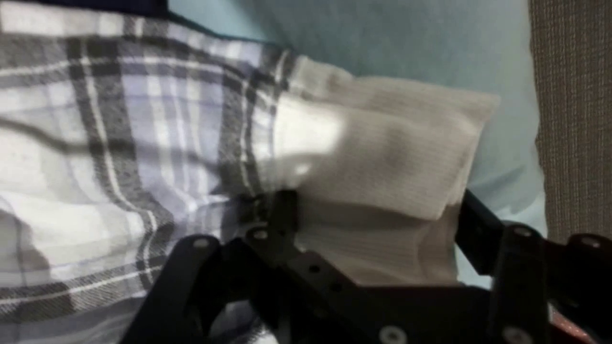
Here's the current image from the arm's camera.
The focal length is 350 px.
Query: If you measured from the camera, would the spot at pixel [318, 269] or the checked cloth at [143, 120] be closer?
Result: the spot at pixel [318, 269]
